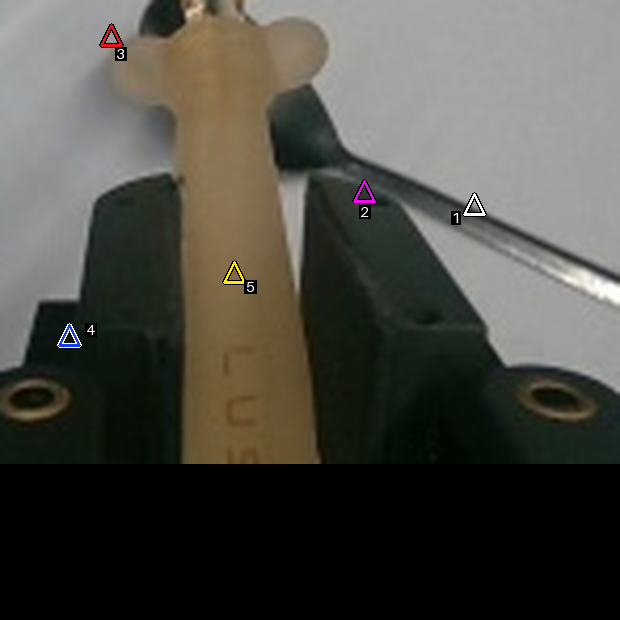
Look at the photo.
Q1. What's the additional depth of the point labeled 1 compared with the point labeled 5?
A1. 0.106m.

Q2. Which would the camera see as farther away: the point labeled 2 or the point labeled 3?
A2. The point labeled 3.

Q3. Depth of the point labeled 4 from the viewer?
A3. 0.081m.

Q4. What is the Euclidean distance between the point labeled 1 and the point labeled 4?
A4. 0.138m.

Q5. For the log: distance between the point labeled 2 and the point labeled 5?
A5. 0.017m.

